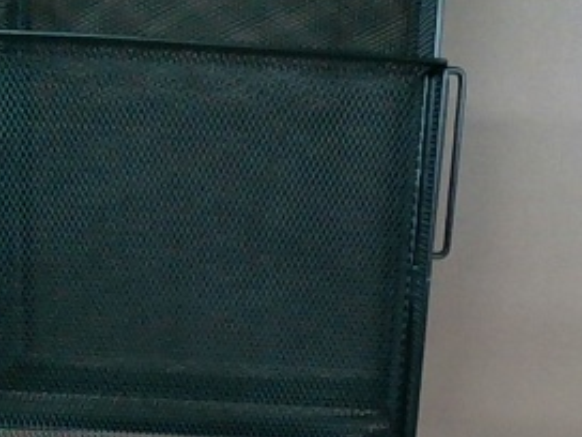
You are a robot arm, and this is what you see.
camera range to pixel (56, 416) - 16.7 in
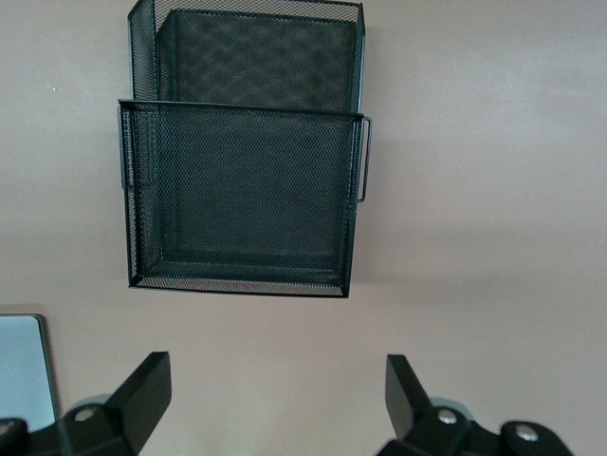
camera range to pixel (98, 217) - 21.3 in
